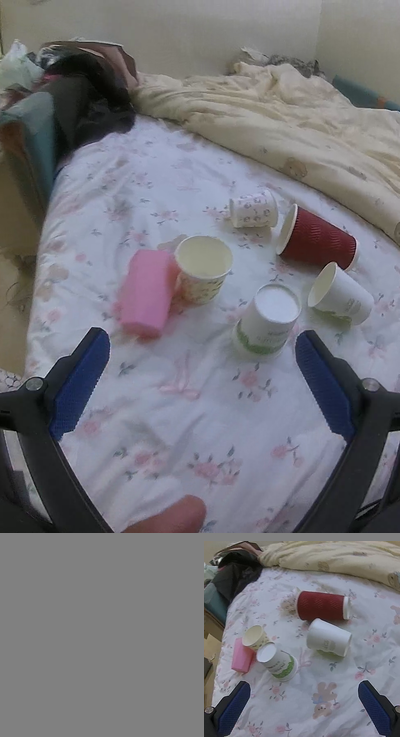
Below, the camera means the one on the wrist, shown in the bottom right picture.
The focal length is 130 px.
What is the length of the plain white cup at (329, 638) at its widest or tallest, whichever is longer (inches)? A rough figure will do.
It's 3 inches long.
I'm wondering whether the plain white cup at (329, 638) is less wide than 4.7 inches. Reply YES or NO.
YES
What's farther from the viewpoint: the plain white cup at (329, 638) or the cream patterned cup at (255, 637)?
The cream patterned cup is more distant.
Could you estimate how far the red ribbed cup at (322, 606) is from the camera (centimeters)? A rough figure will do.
31 centimeters from the camera.
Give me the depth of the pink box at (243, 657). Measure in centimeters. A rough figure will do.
Somewhere near 35 centimeters.
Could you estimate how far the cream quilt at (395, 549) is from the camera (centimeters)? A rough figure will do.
Roughly 31 centimeters from the viewpoint.
